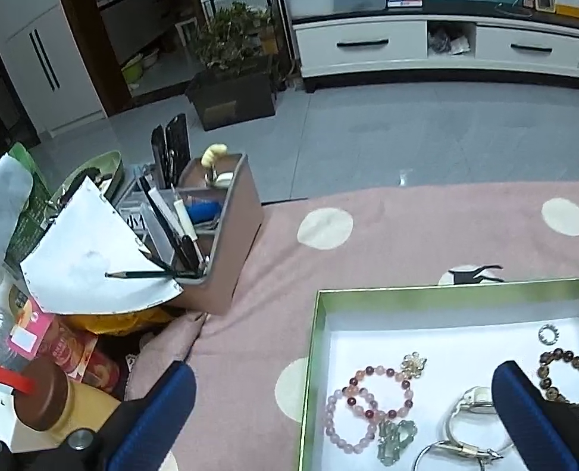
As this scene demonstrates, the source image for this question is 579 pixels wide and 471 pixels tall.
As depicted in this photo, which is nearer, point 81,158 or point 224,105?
point 224,105

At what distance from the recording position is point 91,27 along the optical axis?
6.238ft

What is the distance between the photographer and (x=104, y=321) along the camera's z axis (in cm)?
32.0

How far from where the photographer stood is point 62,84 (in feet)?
6.833

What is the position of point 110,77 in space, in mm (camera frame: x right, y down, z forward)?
(-1297, -1116, 2206)

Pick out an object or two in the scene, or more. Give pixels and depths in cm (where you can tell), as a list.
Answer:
- green-rimmed box (461,290): 27.8 cm
- cream watch (472,406): 24.6 cm
- brown bead bracelet (569,376)

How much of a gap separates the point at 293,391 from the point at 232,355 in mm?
78

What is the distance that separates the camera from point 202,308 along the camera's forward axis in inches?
15.59

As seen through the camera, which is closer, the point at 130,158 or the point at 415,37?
the point at 415,37

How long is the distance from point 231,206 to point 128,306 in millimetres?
155

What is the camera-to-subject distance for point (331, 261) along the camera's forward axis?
419 millimetres

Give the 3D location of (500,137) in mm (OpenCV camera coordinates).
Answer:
(815, -401, 1231)

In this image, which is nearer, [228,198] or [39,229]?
[228,198]

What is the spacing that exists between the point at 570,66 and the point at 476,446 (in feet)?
6.421

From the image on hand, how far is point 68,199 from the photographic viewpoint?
17.04 inches

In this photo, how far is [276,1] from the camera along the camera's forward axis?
5.338 ft

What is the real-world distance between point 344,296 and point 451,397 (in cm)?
13.4

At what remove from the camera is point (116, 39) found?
2394mm
